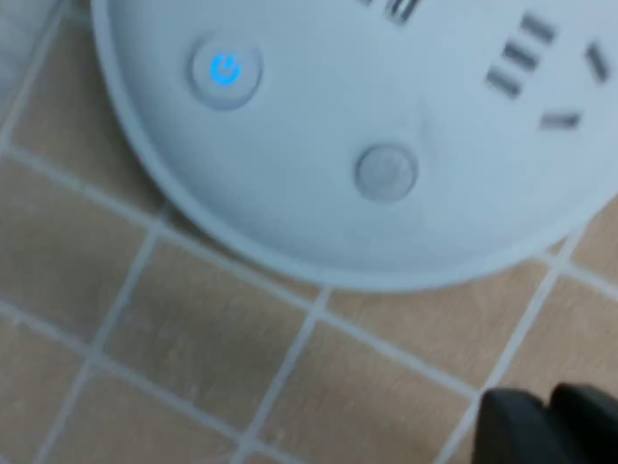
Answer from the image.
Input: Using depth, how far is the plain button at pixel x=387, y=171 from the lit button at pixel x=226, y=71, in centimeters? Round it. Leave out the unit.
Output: 4
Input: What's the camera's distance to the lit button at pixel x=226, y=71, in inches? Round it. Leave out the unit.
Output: 7
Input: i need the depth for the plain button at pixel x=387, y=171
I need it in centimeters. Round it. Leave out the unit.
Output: 18
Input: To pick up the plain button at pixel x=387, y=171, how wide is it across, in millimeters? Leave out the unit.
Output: 13
